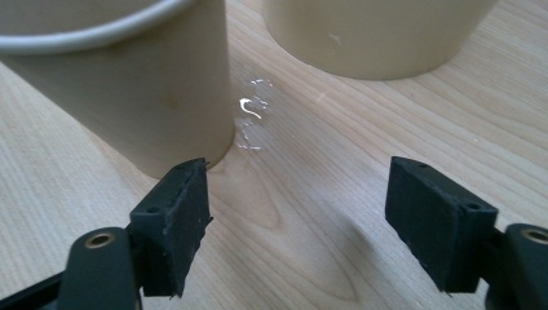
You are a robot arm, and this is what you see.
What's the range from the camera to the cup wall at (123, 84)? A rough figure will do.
around 0.07m
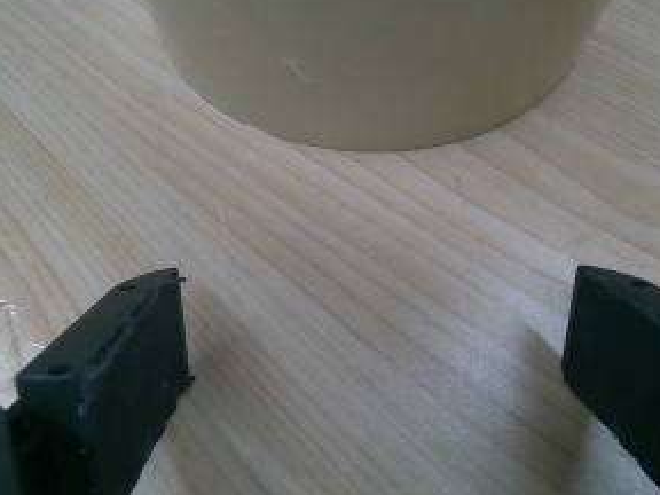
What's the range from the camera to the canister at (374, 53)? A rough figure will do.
around 0.10m
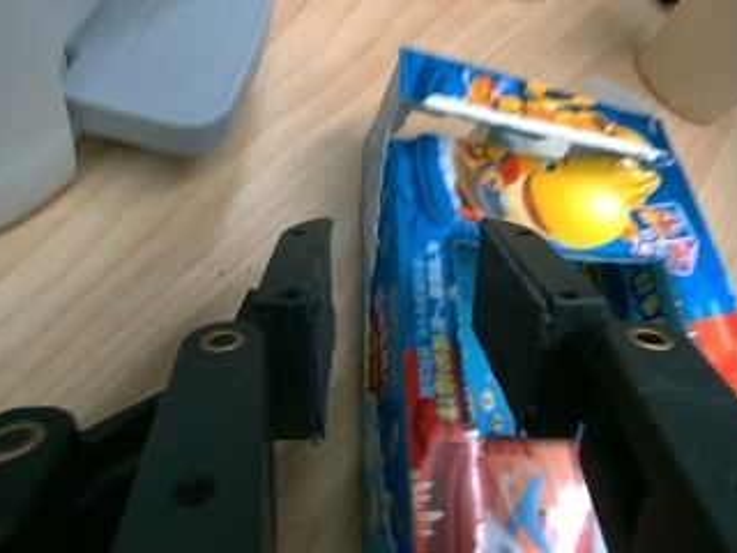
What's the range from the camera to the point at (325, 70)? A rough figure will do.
around 0.19m
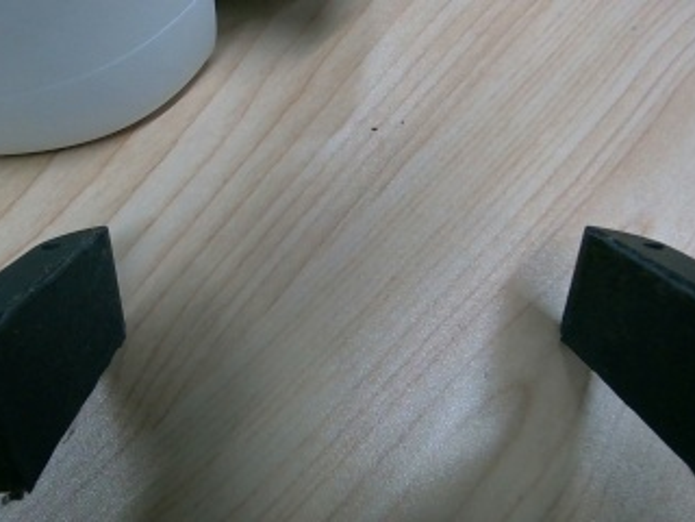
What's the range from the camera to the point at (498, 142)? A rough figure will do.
around 0.12m
